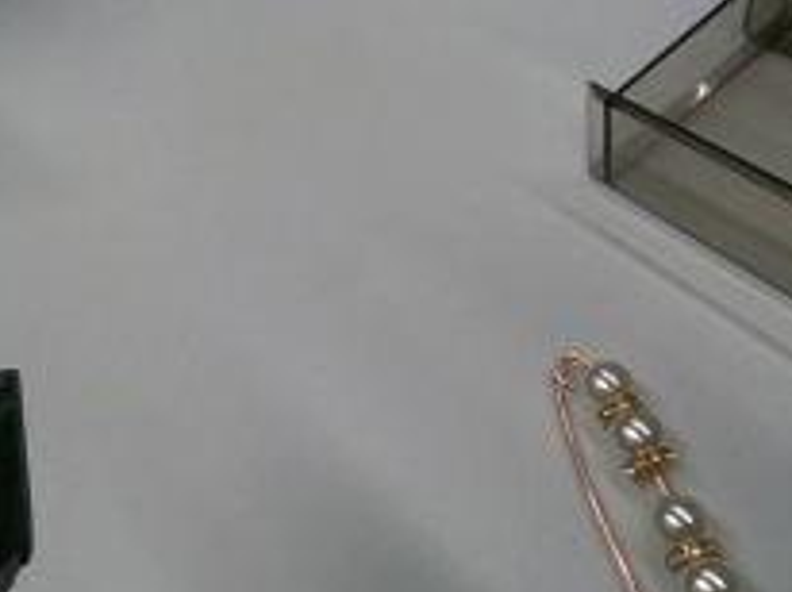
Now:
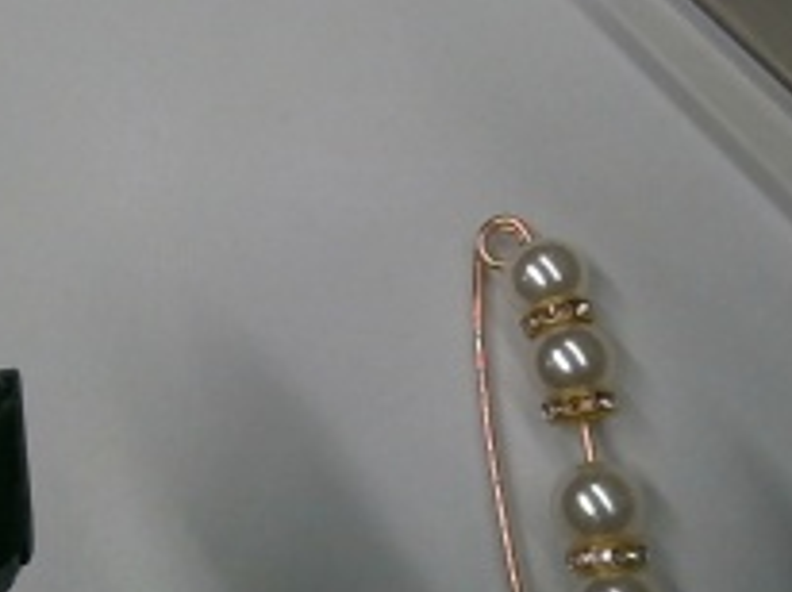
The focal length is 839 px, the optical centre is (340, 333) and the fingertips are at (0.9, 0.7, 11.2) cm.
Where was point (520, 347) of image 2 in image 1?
[600, 438]
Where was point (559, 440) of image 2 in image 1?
[642, 492]
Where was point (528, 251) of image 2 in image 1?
[592, 370]
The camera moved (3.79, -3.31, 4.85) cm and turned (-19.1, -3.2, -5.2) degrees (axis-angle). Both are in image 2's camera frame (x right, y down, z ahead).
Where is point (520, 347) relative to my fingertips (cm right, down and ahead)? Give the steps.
In image 1: (600, 438)
Lens distortion: small
Corrected for the turn = (600, 438) rotated by (19.1, 3.2, 5.2) degrees = (657, 181)
Parallax in y = 181 - 347 = -166 px
Pixels from centre = 181 - 333 = -152 px
Depth = (focal length · move down - pixels from centre · move ahead) / parallax = (839 · (-3.31) - (-152) · 4.85) / (-166) = (-2777.09 - (-737.2)) / (-166) = -2039.89 / (-166) = 12.3 cm
Right of the camera = (x - centre x) · depth / focal length = (520 - 340) · 12.3 / 839 = 2.6 cm
Down from the camera = (y - centre y) · depth / focal length = (347 - 333) · 12.3 / 839 = 0.2 cm
Offset = (right, down, depth) - fingertips = (2.6, 0.2, 12.3) - (0.9, 0.7, 11.2) = (1.7, -0.5, 1.1) cm
Is that point where the fingertips would close? maybe
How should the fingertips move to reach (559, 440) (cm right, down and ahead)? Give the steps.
In image 1: (642, 492)
Lens distortion: small
Corrected for the turn = (642, 492) rotated by (19.1, 3.2, 5.2) degrees = (689, 240)
Parallax in y = 240 - 440 = -200 px
Pixels from centre = 240 - 333 = -93 px
Depth = (focal length · move down - pixels from centre · move ahead) / parallax = (839 · (-3.31) - (-93) · 4.85) / (-200) = (-2777.09 - (-451.05)) / (-200) = -2326.04 / (-200) = 11.6 cm
Right of the camera = (x - centre x) · depth / focal length = (559 - 340) · 11.6 / 839 = 3.0 cm
Down from the camera = (y - centre y) · depth / focal length = (440 - 333) · 11.6 / 839 = 1.5 cm
Offset = (right, down, depth) - fingertips = (3.0, 1.5, 11.6) - (0.9, 0.7, 11.2) = (2.1, 0.8, 0.4) cm
Is that point where the fingertips would close? maybe
